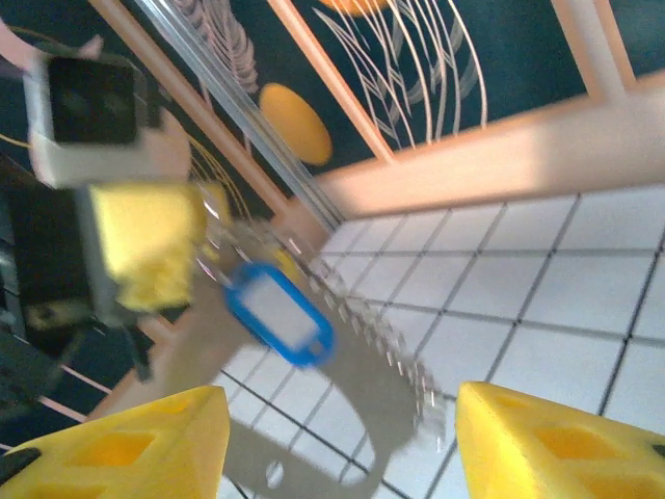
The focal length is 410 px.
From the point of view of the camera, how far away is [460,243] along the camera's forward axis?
1.911ft

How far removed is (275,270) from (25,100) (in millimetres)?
738

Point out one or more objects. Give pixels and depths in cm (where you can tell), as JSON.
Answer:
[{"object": "key", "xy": [278, 313], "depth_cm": 13.7}, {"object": "silvery links", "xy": [390, 348]}]

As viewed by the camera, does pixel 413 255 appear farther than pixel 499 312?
Yes

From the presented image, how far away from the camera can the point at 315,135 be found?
0.783 m

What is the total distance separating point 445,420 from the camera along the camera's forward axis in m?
0.391

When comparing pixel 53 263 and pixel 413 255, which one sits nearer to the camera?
pixel 53 263

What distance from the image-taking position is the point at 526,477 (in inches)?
2.39

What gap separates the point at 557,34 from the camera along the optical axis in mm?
412

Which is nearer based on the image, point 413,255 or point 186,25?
point 413,255

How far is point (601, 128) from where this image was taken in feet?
1.484

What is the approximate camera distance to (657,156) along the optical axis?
1.438 feet

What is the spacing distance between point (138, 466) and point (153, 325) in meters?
0.753

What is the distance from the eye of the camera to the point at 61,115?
0.611 ft

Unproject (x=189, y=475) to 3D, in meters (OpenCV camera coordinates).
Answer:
(-0.025, 0.039, 0.072)

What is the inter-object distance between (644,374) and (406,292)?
11.85 inches

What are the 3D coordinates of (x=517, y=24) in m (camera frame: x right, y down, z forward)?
(0.195, -0.241, 0.427)

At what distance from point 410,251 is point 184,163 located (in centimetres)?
46.2
